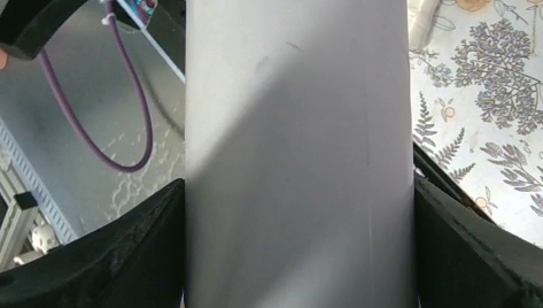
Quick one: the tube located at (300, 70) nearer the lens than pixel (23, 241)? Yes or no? Yes
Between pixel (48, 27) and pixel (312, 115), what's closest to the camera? Pixel (312, 115)
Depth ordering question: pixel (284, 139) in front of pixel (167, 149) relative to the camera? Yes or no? Yes
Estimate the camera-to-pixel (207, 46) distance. About 11.9 cm
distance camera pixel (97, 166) About 67.3 cm
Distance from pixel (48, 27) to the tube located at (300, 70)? About 13.8 cm
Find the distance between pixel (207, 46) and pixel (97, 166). About 59.5 cm
